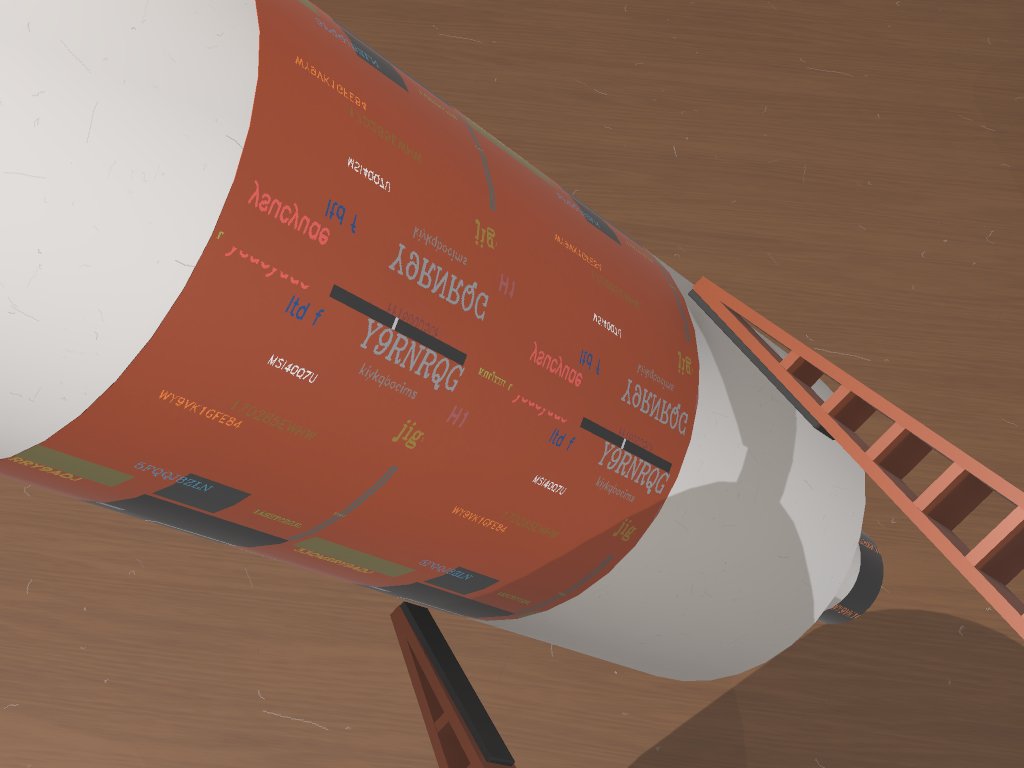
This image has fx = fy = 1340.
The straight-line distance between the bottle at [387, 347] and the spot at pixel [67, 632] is 0.343 metres.
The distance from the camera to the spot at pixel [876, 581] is 0.386 metres.
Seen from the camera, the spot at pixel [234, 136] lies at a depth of 0.172 metres.
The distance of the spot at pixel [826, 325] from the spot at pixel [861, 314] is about 0.018 metres.
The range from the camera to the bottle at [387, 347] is 0.197 metres.
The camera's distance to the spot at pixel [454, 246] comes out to 0.205 metres.
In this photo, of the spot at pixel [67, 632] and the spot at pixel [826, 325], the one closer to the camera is the spot at pixel [67, 632].
